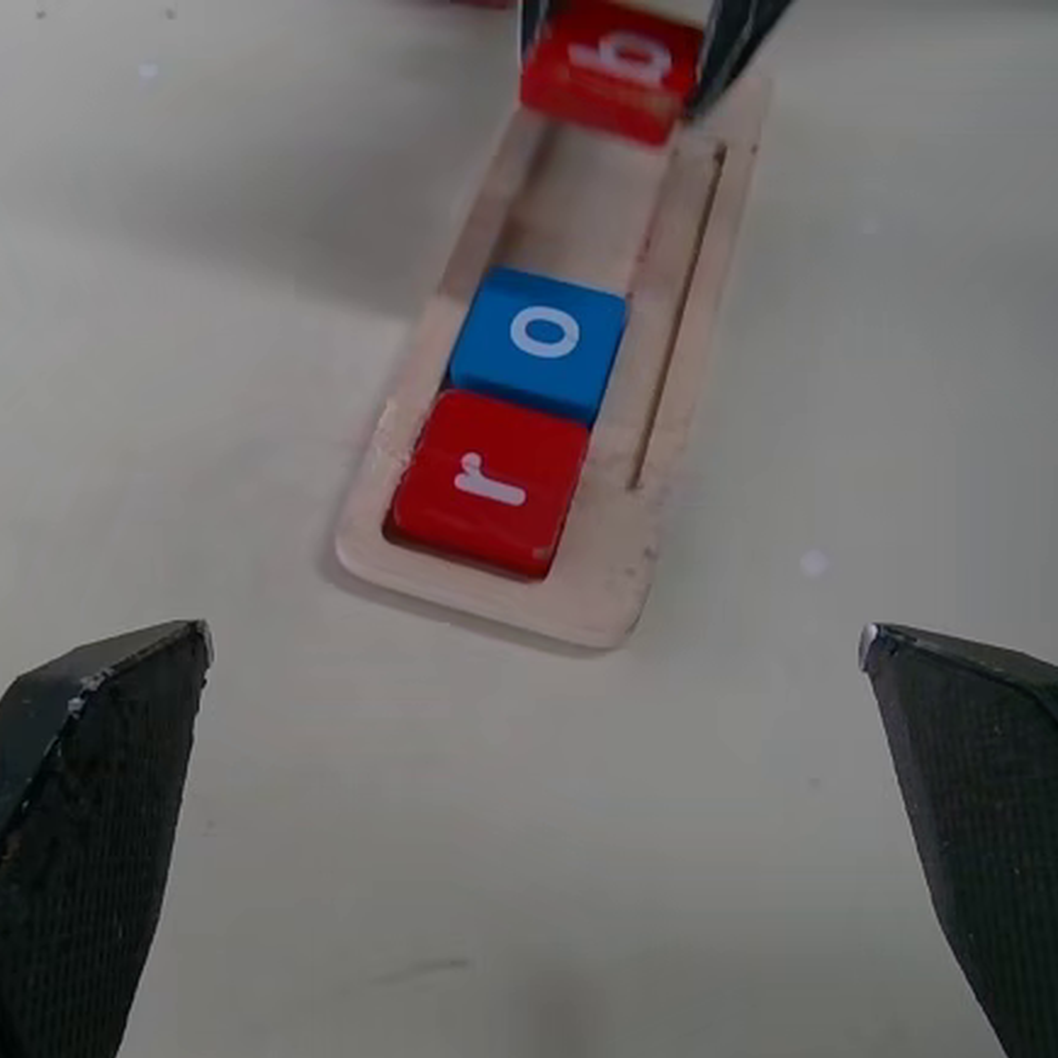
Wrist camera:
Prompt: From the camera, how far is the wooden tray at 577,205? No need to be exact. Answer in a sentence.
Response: From where the picture was taken, the wooden tray at 577,205 is about 22 cm away.

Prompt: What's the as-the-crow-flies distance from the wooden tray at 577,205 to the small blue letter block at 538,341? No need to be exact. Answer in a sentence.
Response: The segment joining the wooden tray at 577,205 and the small blue letter block at 538,341 has a length of 5 cm.

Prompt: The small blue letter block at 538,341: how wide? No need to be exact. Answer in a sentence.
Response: The small blue letter block at 538,341 has a width of 3 cm.

